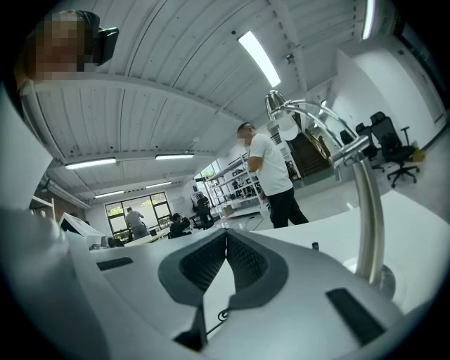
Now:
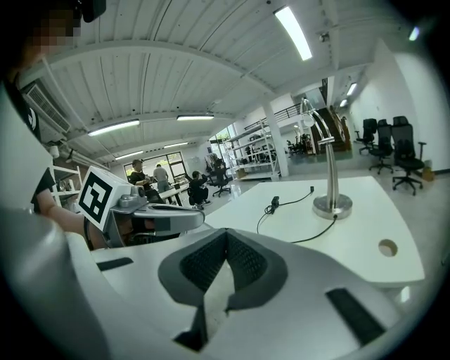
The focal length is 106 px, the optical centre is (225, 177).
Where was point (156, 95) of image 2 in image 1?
[133, 133]
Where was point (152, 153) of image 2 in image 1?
[135, 193]
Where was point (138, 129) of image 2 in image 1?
[118, 168]
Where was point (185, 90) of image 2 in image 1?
[162, 129]
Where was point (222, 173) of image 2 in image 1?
[206, 213]
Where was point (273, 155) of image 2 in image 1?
[258, 188]
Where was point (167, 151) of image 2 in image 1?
[150, 191]
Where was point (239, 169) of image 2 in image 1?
[226, 206]
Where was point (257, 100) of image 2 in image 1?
[235, 135]
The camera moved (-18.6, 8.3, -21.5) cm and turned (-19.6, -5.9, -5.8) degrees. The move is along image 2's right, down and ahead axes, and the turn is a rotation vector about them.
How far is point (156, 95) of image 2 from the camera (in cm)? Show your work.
Match in image 1: (133, 133)
Lens distortion: too large to triangulate
Depth by eye ≈ 174.2 cm
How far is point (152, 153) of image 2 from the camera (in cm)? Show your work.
Match in image 1: (135, 193)
Lens distortion: too large to triangulate
Depth by eye ≈ 457.6 cm
